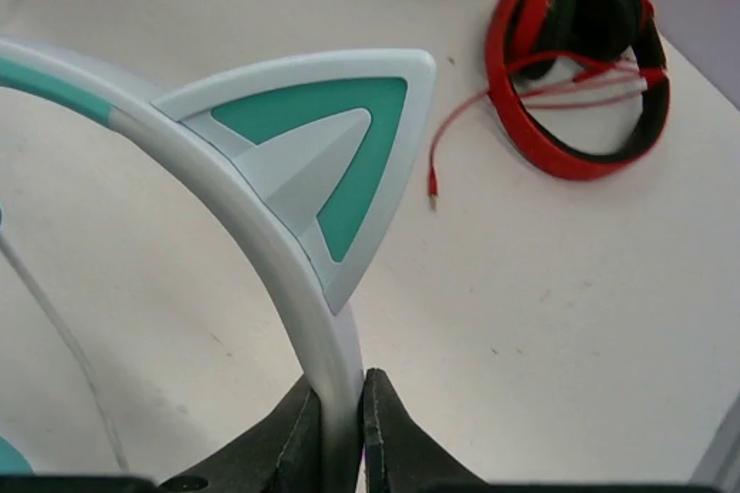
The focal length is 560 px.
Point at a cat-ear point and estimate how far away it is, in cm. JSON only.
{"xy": [328, 141], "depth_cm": 10.3}
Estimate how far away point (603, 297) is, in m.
0.477
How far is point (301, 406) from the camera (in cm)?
11.5
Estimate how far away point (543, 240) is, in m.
0.476
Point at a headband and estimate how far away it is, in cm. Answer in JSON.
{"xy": [277, 242], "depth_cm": 10.8}
